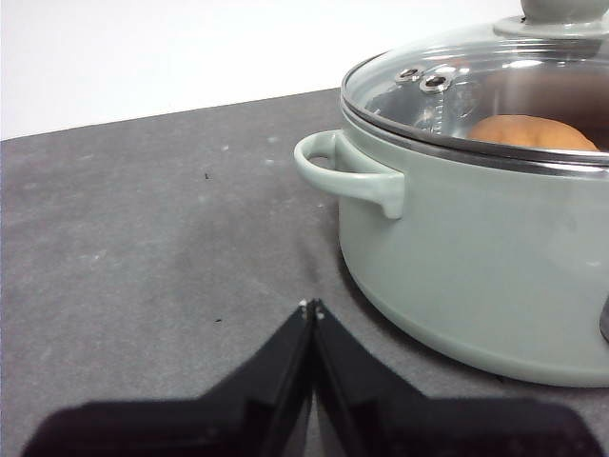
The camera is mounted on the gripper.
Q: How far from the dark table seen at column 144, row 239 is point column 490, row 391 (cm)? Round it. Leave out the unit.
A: 31
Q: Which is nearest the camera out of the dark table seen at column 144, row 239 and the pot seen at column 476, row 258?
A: pot
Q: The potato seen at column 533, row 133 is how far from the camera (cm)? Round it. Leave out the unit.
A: 28
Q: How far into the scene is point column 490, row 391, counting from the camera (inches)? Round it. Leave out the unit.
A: 9
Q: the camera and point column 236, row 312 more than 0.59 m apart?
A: no
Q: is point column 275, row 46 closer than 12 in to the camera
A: no
